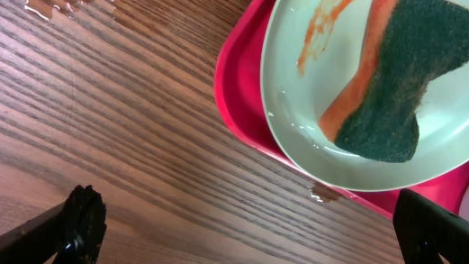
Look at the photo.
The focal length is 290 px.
- gripper aim correction toward the red tray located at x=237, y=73: 0.6 centimetres left; 1.5 centimetres up
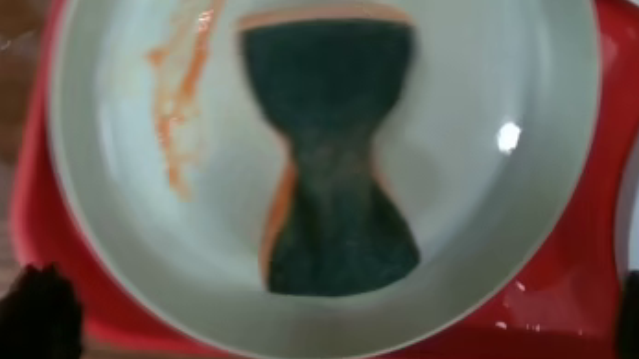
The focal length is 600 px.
- gripper aim correction toward the red tray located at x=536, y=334: 8.3 centimetres right; 13.5 centimetres down
